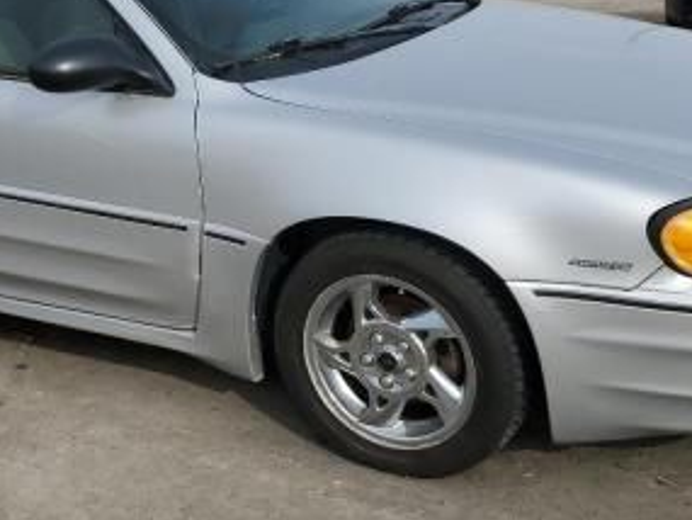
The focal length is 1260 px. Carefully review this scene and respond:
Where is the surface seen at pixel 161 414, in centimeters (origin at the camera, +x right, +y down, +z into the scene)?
(-56, 47, 382)

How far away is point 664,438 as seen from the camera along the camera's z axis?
3661mm

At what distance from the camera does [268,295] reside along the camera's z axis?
3.48 meters

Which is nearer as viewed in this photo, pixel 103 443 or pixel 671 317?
pixel 671 317

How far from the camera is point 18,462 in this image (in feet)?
11.7

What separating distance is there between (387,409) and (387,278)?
40 centimetres

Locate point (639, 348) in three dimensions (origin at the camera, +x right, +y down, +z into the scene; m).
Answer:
(0.68, 0.20, 3.05)

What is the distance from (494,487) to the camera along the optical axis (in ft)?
11.3

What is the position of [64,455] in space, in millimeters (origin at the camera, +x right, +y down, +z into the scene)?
(-809, 563, 3589)

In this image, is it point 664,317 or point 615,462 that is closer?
point 664,317

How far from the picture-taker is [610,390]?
10.2ft

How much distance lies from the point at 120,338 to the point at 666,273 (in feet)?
5.90

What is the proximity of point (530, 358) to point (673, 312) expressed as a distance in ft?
1.27

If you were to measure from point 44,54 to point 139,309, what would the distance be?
2.59ft

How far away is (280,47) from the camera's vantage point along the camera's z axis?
366cm

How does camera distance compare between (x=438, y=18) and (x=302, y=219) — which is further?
(x=438, y=18)

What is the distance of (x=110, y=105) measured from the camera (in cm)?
351

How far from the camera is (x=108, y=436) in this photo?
12.1 ft

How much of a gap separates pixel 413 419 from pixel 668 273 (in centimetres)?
84

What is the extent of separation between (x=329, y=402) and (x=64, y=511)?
77 centimetres

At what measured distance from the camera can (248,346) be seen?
3.52 m
